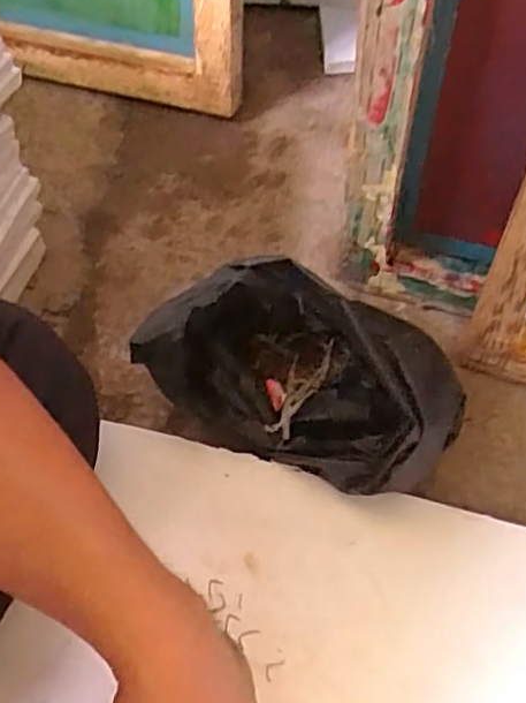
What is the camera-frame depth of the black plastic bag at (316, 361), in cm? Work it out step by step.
Edges: (161, 303), (445, 453)
Real span across the view ~ 22.7 cm
Apparent span = sqrt((445 - 161)**2 + (453 - 303)**2) = 321 px
Focal length ~ 680 px
Distance from the camera = focal length * real span / apparent span = 680 * 22.7 / 321 = 48.1 cm
